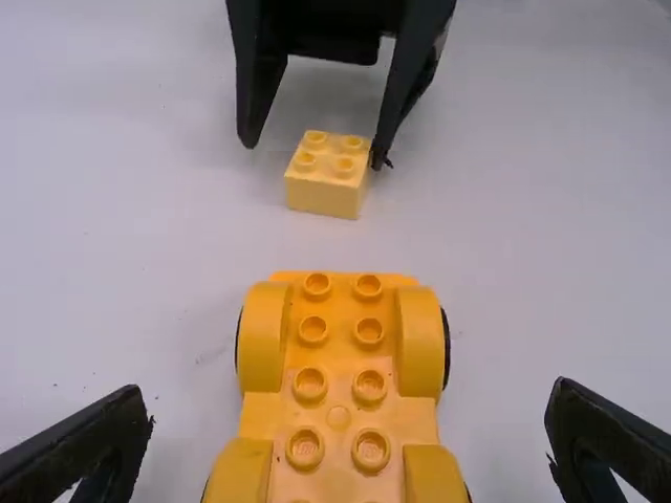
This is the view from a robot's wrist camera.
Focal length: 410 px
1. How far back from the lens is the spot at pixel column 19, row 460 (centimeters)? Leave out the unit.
6.2
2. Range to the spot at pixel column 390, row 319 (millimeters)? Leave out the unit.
123
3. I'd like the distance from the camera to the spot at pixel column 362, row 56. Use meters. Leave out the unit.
0.222
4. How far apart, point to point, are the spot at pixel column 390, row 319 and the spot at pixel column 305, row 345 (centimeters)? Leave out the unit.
2.6
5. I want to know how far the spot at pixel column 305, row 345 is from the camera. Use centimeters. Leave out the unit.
11.7
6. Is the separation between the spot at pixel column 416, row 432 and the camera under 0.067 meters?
no
